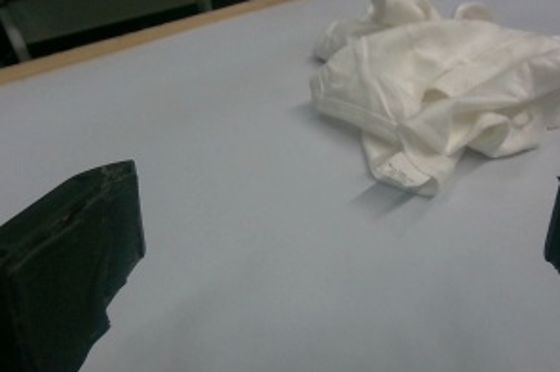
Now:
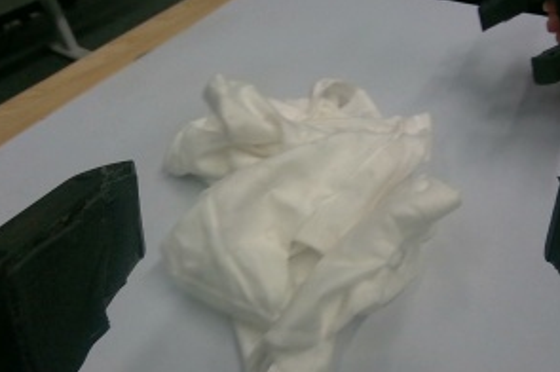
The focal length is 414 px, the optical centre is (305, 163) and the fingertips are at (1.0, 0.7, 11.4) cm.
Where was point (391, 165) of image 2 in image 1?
[529, 49]
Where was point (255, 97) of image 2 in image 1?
out of view
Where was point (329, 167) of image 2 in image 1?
[469, 43]
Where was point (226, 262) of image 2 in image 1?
[371, 82]
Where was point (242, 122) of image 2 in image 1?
out of view
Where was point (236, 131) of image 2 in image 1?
[391, 5]
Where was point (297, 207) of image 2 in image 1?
[437, 62]
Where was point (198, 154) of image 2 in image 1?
[349, 32]
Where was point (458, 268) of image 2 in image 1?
out of view
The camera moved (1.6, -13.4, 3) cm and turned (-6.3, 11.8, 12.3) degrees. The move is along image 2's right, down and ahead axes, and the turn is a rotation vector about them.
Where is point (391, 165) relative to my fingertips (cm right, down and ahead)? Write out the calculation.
In image 1: (529, 49)
Lens distortion: small
With the camera's turn undone = (529, 49) rotated by (6.3, -11.8, -12.3) degrees = (404, -26)
Disparity in y = -26 - 165 = -191 px
Pixels from centre = -26 - 163 = -189 px
Depth = (focal length * move down - pixels from centre * move ahead) / disparity = (414 * (-13.4) - (-189) * 3) / (-191) = (-5547.6 - (-567)) / (-191) = -4980.6 / (-191) = 26.1 cm
Right of the camera = (x - centre x) * depth / focal length = (391 - 305) * 26.1 / 414 = 5.4 cm
Down from the camera = (y - centre y) * depth / focal length = (165 - 163) * 26.1 / 414 = 0.1 cm
Offset = (right, down, depth) - fingertips = (5.4, 0.1, 26.1) - (1.0, 0.7, 11.4) = (4.4, -0.6, 14.7) cm
Is that point where the fingertips would close? no
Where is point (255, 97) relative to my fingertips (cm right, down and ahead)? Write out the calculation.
In image 1: out of view, so can't triangulate
Depth ~ 27.4 cm
Right of the camera = (x - centre x) * depth / focal length = (255 - 305) * 27.4 / 414 = -3.3 cm
Down from the camera = (y - centre y) * depth / focal length = (97 - 163) * 27.4 / 414 = -4.4 cm
Offset = (right, down, depth) - fingertips = (-3.3, -4.4, 27.4) - (1.0, 0.7, 11.4) = (-4.3, -5.1, 16.0) cm
Is that point where the fingertips would close? no
